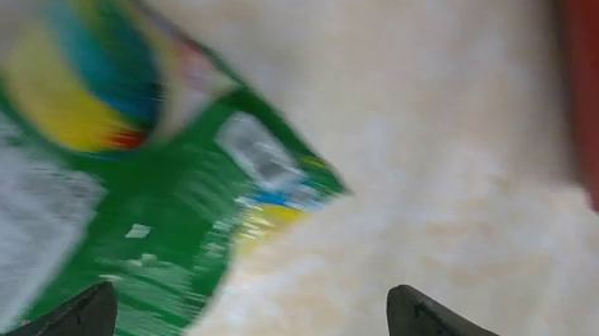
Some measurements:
The approach depth from the fingertips to the green packet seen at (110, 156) is about 4.8 cm.
Centering the tool tip on the green packet calls for a sideways translation of 4.9 cm to the left.
